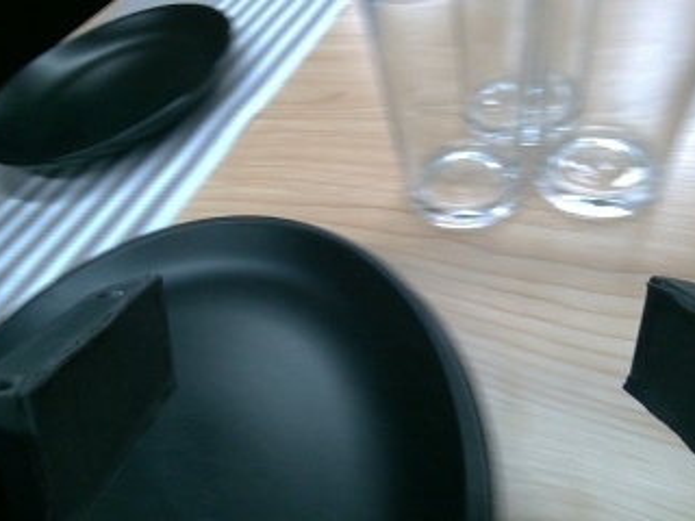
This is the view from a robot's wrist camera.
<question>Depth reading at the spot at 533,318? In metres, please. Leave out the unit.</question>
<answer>0.187</answer>
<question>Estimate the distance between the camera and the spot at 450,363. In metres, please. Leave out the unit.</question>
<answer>0.145</answer>
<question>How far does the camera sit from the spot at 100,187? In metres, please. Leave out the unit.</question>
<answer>0.320</answer>
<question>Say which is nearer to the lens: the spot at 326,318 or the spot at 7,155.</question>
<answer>spot at 326,318</answer>
